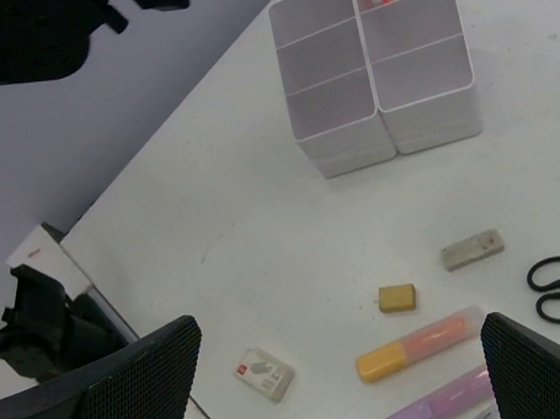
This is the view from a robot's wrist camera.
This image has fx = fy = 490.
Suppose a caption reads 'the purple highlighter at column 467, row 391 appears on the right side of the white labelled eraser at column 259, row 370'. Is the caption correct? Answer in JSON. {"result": "yes"}
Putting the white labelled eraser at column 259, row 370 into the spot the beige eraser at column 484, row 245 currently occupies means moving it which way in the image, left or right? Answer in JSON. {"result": "right"}
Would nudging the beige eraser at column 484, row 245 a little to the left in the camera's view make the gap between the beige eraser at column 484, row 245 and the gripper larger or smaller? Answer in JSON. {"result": "smaller"}
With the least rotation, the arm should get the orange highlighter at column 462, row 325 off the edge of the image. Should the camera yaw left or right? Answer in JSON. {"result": "left"}
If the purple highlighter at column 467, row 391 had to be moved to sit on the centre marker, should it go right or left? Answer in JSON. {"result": "left"}
